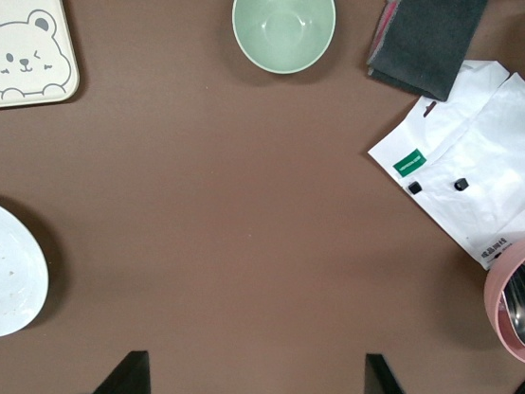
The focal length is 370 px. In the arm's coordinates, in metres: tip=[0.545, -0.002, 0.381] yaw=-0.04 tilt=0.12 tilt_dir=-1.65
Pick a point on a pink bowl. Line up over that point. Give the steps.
Pink bowl: pixel (511, 259)
Where the gripper would land: (275, 207)
Offset right in the picture ≈ 0.312 m
Offset up in the picture ≈ -0.063 m
Picture right, in the arm's axes = (cos(yaw), sin(yaw)) = (cos(-0.04), sin(-0.04)) = (0.999, -0.040)
Picture up, in the arm's axes = (-sin(yaw), cos(yaw)) = (0.040, 0.999)
Move = offset right * picture right + offset up * picture up = 0.312 * (0.999, -0.040) + (-0.063) * (0.040, 0.999) = (0.309, -0.075) m
Target = tip + move = (0.545, -0.002) + (0.309, -0.075) = (0.854, -0.077) m
Length of the move = sqrt(0.309^2 + (-0.075)^2) = 0.318 m
Lined up already (within 0.02 m)? 0.318 >= 0.02, so no
